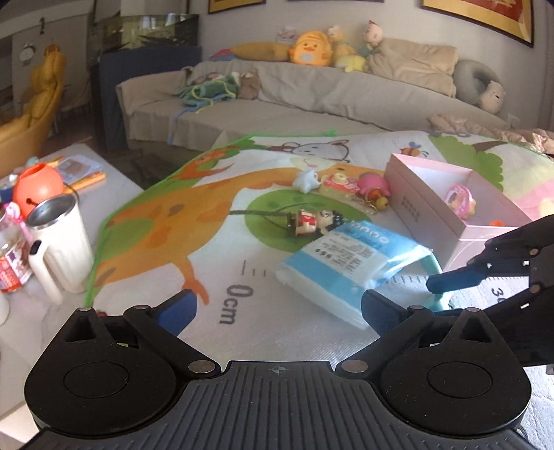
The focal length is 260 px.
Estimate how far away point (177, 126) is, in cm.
123.0
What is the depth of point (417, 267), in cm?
26.0
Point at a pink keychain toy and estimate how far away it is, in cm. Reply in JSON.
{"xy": [374, 189], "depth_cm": 35.2}
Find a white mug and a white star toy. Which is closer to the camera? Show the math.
White mug: at (61, 242), depth ≈ 26.0 cm
White star toy: at (306, 180), depth ≈ 36.9 cm
Depths: 26.0 < 36.9
Answer: white mug
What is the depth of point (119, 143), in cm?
174.5
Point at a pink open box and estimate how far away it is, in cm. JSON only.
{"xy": [461, 204], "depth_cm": 33.5}
